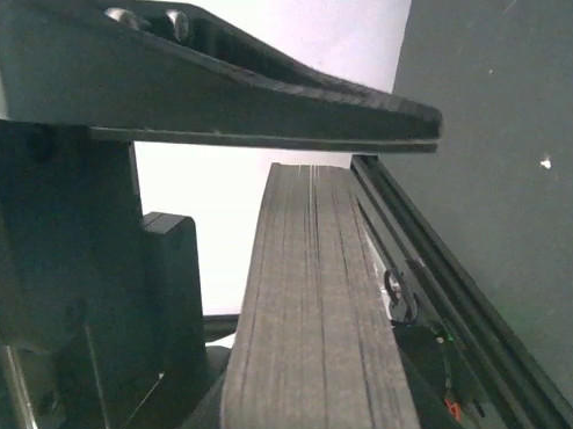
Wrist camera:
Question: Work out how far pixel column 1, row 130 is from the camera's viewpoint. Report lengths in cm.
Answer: 8.1cm

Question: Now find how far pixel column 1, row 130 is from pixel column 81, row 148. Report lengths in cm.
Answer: 1.9cm

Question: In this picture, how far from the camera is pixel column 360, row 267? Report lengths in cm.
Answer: 8.2cm

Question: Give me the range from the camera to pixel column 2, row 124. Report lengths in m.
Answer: 0.081m

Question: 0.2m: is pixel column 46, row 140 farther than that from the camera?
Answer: no

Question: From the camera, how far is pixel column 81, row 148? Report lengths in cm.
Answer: 9.9cm

